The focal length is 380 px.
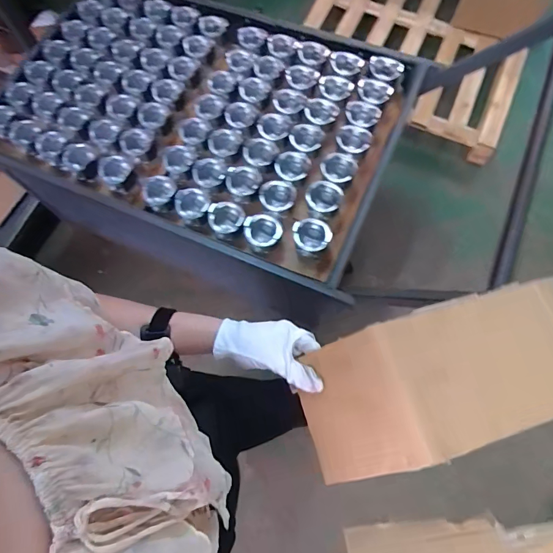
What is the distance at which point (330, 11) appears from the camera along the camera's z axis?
6.512 feet

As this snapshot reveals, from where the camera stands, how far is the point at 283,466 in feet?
4.19

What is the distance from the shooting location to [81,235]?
1.46 meters

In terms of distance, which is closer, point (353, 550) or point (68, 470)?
point (68, 470)

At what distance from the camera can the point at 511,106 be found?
5.180ft

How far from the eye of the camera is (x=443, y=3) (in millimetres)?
1878

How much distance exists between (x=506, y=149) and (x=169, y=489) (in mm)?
1832

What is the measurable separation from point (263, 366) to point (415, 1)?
2.23 metres

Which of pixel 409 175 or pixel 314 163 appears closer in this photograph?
pixel 314 163

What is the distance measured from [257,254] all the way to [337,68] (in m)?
0.61

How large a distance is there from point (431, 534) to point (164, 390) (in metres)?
0.36

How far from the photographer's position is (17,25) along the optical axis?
1085mm

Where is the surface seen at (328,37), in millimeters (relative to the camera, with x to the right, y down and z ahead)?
(154, -707, 1125)

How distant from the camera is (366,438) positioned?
0.40m

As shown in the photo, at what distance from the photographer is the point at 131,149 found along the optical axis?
977 mm

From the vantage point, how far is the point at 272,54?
1098 millimetres

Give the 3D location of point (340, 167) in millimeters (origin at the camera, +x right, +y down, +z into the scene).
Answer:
(164, -279, 979)

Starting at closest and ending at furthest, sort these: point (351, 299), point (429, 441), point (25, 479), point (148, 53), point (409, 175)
point (25, 479) → point (429, 441) → point (351, 299) → point (148, 53) → point (409, 175)

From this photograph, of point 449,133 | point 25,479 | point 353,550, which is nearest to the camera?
point 25,479

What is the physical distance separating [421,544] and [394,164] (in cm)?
167.4

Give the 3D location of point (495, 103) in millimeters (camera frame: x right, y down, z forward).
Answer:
(936, -737, 1627)

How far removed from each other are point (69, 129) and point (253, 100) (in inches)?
19.36
